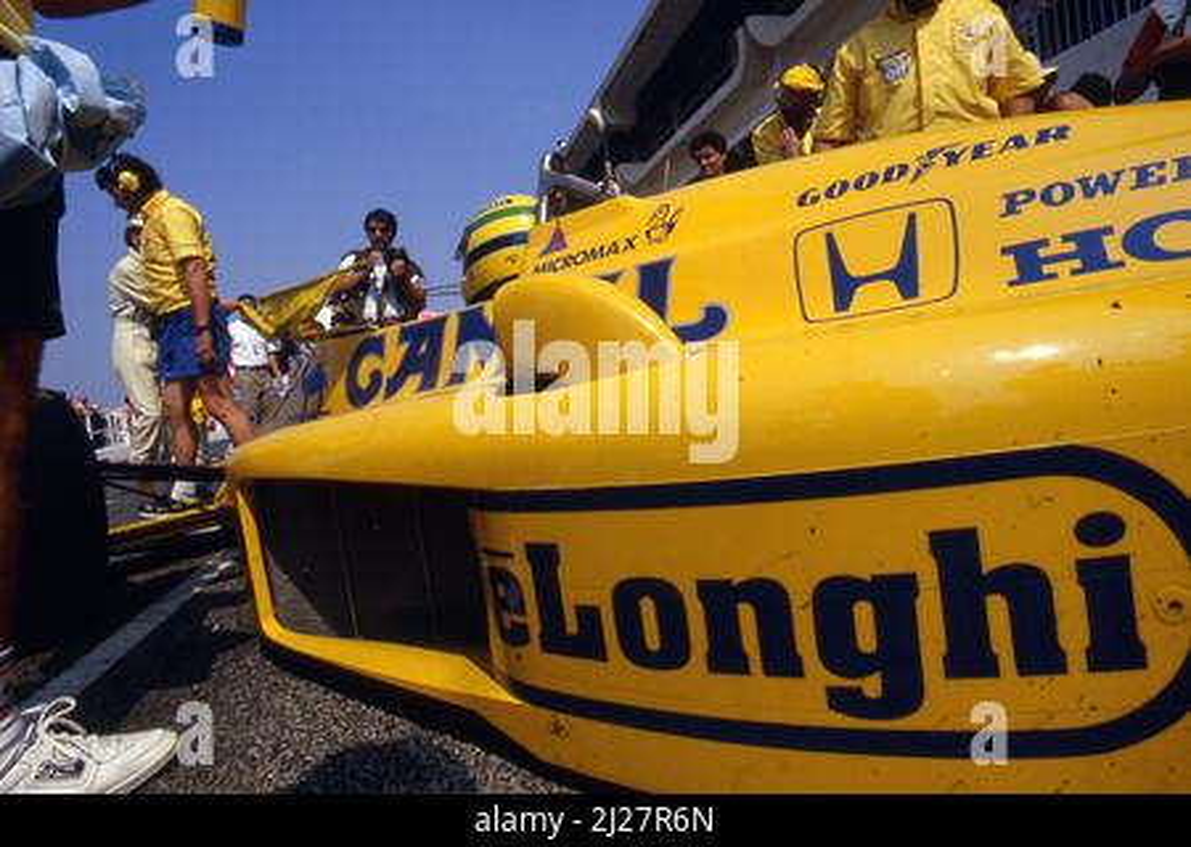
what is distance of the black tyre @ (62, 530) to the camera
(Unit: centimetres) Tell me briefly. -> About 254 centimetres from the camera.
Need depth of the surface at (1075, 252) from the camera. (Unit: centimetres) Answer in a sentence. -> I'd estimate 171 centimetres.
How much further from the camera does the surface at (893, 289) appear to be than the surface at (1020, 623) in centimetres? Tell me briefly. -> 36 centimetres.
